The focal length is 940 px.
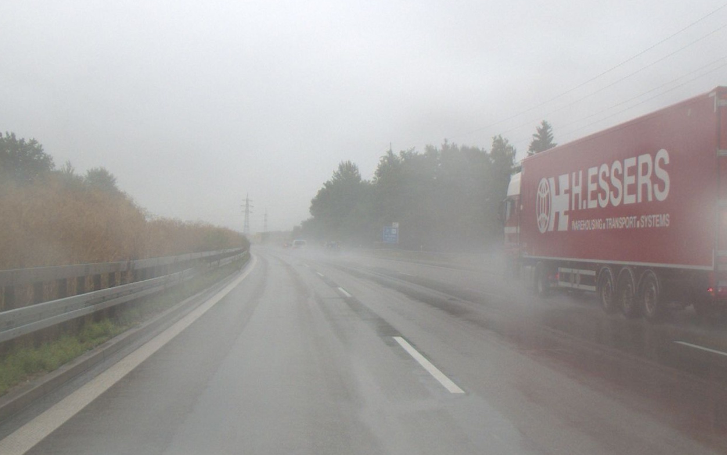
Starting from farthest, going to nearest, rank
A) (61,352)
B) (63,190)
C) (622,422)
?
(63,190)
(61,352)
(622,422)

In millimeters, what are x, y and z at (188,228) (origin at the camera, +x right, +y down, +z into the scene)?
(-6836, 33, 36291)

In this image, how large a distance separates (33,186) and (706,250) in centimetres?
1130

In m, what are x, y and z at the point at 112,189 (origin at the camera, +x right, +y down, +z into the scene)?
(-5.89, -0.86, 21.76)

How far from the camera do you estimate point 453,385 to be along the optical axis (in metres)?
10.2

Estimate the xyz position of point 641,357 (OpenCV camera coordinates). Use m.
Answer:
(4.46, 1.99, 15.26)

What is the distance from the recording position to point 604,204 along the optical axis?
71.5 feet

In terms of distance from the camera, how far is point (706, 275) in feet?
49.6

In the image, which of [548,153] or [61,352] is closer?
[61,352]

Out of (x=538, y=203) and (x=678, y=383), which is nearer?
(x=678, y=383)

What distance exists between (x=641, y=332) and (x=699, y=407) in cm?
141

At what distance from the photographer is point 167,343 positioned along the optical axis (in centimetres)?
1432

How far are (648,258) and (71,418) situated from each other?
44.8 ft

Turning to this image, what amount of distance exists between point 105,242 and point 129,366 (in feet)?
21.7

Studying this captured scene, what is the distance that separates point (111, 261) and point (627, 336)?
36.5 ft

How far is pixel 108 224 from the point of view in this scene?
1895 cm

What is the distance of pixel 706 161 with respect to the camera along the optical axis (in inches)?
596

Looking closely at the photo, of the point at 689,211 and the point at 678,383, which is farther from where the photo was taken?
the point at 689,211

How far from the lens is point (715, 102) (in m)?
15.1

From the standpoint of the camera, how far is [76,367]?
1050 centimetres

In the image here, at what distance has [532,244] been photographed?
28265mm

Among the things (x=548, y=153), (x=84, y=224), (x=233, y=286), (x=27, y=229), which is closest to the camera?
(x=27, y=229)

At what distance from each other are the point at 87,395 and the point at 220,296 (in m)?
18.0
